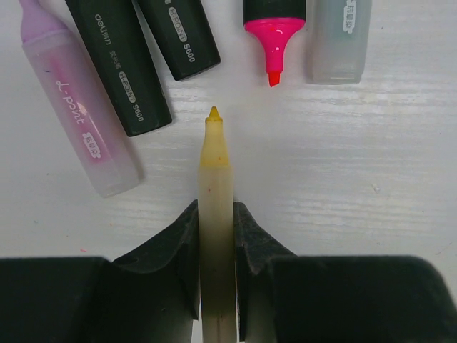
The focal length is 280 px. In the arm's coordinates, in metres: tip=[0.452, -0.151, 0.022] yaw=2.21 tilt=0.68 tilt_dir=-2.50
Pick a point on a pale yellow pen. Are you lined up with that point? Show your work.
Pale yellow pen: at (215, 169)
Going straight down, the gripper lands at: (219, 205)
Offset right in the picture ≈ 0.000 m
Offset up in the picture ≈ 0.026 m
Picture right, in the arm's axes = (cos(yaw), sin(yaw)) = (cos(2.21), sin(2.21)) = (-0.597, 0.803)
Picture up, in the arm's axes = (-sin(yaw), cos(yaw)) = (-0.803, -0.597)
Move = offset right · picture right + offset up · picture up = 0.000 · (-0.597, 0.803) + 0.026 · (-0.803, -0.597) = (-0.021, -0.016) m
Goal = tip + move = (0.452, -0.151) + (-0.021, -0.016) = (0.431, -0.167) m
Length of the move = √((-0.021)² + (-0.016)²) = 0.026 m
Lined up (within 0.02 m)? 0.026 ≥ 0.02, so no
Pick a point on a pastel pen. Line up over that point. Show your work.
Pastel pen: at (54, 53)
Going straight down, the gripper lands at: (219, 205)
Offset right in the picture ≈ -0.072 m
Offset up in the picture ≈ 0.076 m
Picture right, in the arm's axes = (cos(yaw), sin(yaw)) = (cos(2.21), sin(2.21)) = (-0.597, 0.803)
Picture up, in the arm's axes = (-sin(yaw), cos(yaw)) = (-0.803, -0.597)
Move = offset right · picture right + offset up · picture up = -0.072 · (-0.597, 0.803) + 0.076 · (-0.803, -0.597) = (-0.018, -0.103) m
Goal = tip + move = (0.452, -0.151) + (-0.018, -0.103) = (0.434, -0.254) m
Length of the move = √((-0.018)² + (-0.103)²) = 0.105 m
Lined up before moving (within 0.02 m)? 0.105 ≥ 0.02, so no
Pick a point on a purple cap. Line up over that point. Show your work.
Purple cap: at (40, 23)
Going straight down, the gripper lands at: (219, 205)
Offset right in the picture ≈ -0.077 m
Offset up in the picture ≈ 0.089 m
Picture right, in the arm's axes = (cos(yaw), sin(yaw)) = (cos(2.21), sin(2.21)) = (-0.597, 0.803)
Picture up, in the arm's axes = (-sin(yaw), cos(yaw)) = (-0.803, -0.597)
Move = offset right · picture right + offset up · picture up = -0.077 · (-0.597, 0.803) + 0.089 · (-0.803, -0.597) = (-0.025, -0.115) m
Goal = tip + move = (0.452, -0.151) + (-0.025, -0.115) = (0.427, -0.266) m
Length of the move = √((-0.025)² + (-0.115)²) = 0.118 m
Lined up before moving (within 0.02 m)? 0.118 ≥ 0.02, so no
